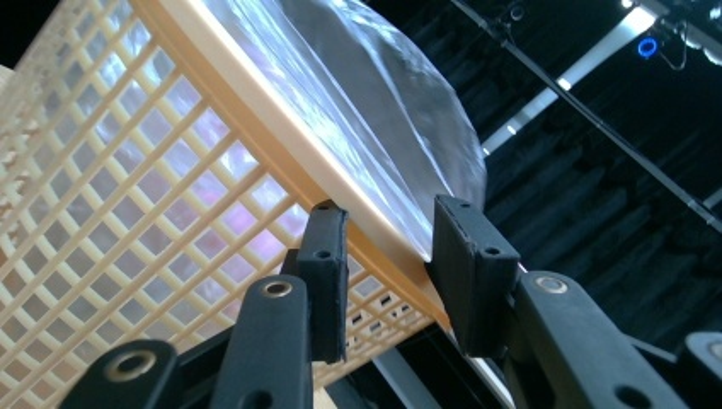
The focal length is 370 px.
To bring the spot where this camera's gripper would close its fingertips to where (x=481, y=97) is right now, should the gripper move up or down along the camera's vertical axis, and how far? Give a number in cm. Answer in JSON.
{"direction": "up", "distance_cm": 68.0}

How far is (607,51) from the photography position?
6.976 ft

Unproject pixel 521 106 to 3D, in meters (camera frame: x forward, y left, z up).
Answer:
(2.267, -0.993, 0.601)

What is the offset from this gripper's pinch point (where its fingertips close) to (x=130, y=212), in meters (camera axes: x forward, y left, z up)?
(0.020, 0.092, 0.004)

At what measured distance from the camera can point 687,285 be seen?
1897 millimetres

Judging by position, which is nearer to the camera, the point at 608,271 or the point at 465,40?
the point at 608,271

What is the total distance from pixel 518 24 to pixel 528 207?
1.148 meters

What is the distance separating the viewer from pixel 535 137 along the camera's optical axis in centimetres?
218.1

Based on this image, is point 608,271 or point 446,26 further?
point 446,26

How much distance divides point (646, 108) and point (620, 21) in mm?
544

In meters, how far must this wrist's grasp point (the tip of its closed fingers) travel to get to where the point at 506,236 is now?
2.170

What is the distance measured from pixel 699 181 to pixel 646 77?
2.039 feet

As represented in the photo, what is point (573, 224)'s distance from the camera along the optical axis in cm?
204.7

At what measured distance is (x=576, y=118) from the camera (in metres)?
2.130

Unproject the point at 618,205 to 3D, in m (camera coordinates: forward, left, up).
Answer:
(2.003, -1.409, -0.006)

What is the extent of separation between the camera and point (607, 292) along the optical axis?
1.972 m

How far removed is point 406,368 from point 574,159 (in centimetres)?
151.5

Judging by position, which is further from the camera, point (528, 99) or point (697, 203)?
point (528, 99)

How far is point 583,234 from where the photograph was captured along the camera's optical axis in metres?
2.029

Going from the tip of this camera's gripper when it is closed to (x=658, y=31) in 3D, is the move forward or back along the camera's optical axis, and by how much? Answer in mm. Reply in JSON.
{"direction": "forward", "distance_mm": 1308}

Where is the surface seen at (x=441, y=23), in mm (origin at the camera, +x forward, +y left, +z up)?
(2476, -548, 1217)

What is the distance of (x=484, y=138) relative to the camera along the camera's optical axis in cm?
230.1

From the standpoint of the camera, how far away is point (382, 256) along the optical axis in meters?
0.110

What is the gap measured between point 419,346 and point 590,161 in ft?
4.629

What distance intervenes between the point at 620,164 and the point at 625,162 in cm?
2.6
